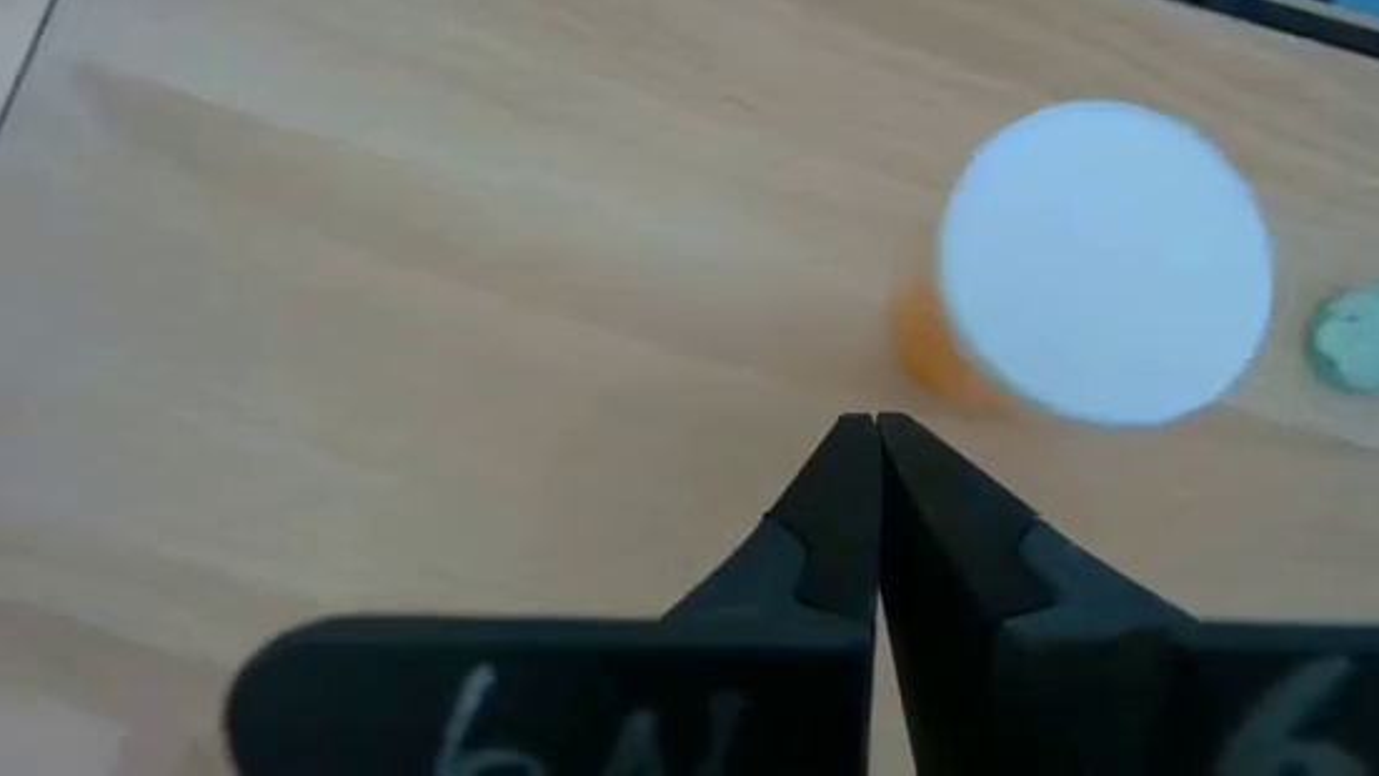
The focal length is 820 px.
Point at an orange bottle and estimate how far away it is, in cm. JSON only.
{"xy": [1099, 279], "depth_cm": 10.1}
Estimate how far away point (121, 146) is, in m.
0.176
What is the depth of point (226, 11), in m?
0.179
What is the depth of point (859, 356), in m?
0.170
